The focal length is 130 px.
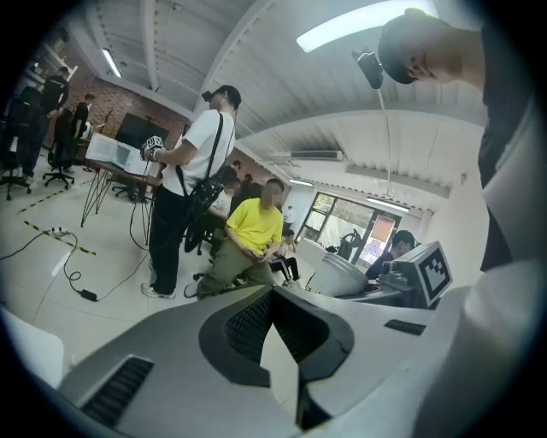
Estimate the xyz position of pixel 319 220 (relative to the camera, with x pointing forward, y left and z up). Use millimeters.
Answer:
(5552, -2048, -72)

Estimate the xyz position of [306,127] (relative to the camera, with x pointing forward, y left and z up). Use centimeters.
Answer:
(243.0, -72.4, 196.6)

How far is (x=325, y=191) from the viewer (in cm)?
546.3

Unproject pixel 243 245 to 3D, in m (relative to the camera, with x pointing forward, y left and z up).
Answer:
(1.080, 0.254, -0.233)

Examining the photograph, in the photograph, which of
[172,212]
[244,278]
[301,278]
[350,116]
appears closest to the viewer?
[172,212]

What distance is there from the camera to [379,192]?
3412 mm

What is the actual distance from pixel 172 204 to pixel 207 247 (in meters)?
1.499

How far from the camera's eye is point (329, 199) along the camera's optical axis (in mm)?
5470

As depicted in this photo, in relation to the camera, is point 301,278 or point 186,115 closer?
point 301,278

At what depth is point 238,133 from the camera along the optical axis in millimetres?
3808

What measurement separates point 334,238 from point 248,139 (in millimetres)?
4896

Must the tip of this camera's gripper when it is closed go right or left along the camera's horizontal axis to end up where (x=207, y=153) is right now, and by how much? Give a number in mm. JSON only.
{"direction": "left", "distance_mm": 378}

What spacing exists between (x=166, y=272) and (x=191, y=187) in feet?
2.037

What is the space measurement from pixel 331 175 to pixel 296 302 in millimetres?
4811

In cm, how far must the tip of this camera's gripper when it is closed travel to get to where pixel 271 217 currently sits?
110.9

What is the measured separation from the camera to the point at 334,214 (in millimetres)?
5182

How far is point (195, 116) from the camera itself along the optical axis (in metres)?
2.935

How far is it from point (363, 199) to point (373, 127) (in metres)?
3.311

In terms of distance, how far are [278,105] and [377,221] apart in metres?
4.752

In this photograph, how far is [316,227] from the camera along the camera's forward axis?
217.89 inches

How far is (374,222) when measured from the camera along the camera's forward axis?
4030 mm

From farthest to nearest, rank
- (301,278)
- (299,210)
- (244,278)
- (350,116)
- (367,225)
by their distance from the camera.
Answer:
(299,210) → (367,225) → (301,278) → (350,116) → (244,278)

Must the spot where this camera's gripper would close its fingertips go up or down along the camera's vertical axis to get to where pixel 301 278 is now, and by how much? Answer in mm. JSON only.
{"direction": "down", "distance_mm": 1051}

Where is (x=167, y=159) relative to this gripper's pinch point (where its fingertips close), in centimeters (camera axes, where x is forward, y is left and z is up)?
(42.3, 56.0, 36.3)

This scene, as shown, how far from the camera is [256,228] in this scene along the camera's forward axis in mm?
1180

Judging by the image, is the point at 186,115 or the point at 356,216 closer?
the point at 186,115
